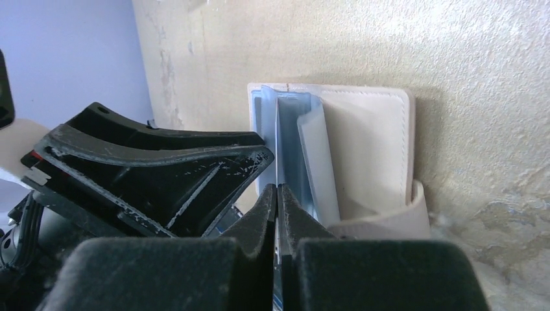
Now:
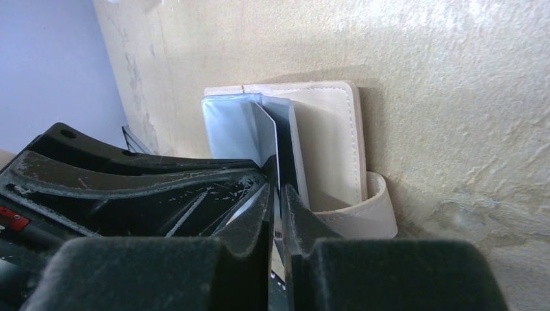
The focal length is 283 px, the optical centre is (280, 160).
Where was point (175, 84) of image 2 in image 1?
[211, 81]
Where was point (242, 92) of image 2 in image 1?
[287, 90]
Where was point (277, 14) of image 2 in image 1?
[330, 17]
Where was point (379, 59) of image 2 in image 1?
[435, 63]
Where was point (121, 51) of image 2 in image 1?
[156, 48]
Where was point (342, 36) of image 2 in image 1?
[397, 40]
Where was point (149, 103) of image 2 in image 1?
[180, 98]
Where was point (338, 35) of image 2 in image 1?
[394, 39]
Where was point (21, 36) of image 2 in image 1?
[64, 30]
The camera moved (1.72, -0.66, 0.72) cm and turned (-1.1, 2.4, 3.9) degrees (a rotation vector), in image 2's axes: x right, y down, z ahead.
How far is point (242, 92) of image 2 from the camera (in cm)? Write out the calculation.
In image 1: (287, 90)
Lens distortion: small
Without the rotation = (287, 90) rotated by (1.1, -2.4, -3.9) degrees = (270, 84)
Disparity in x = 270 - 242 = 28 px
Pixels from centre = 270 - 280 = -10 px
Depth = (focal length * move right - pixels from centre * move ahead) / disparity = (283 * 1.72 - (-10) * 0.72) / 28 = (486.76 - (-7.2)) / 28 = 493.96 / 28 = 17.6 cm
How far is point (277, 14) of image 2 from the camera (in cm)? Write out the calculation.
In image 1: (330, 17)
Lens distortion: small
Without the rotation = (330, 17) rotated by (1.1, -2.4, -3.9) degrees = (308, 8)
Disparity in x = 308 - 277 = 31 px
Pixels from centre = 308 - 280 = 28 px
Depth = (focal length * move right - pixels from centre * move ahead) / disparity = (283 * 1.72 - 28 * 0.72) / 31 = (486.76 - 20.16) / 31 = 466.6 / 31 = 15.1 cm
